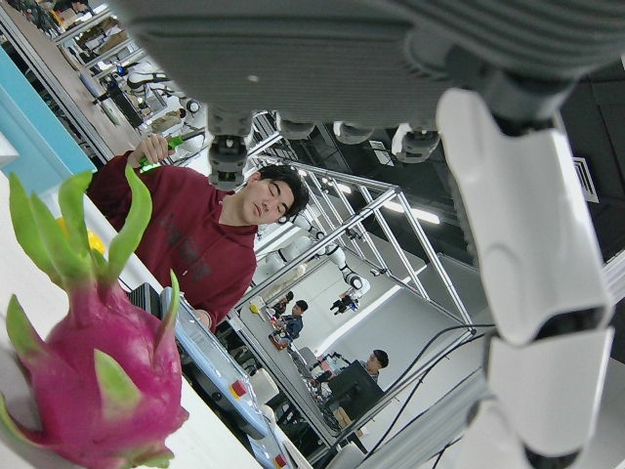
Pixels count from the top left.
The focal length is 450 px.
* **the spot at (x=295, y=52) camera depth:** 0.080 meters.
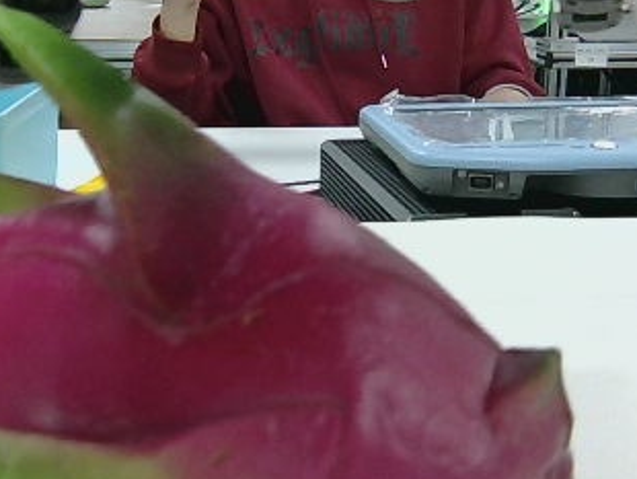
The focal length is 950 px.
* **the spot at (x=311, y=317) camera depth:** 0.154 meters.
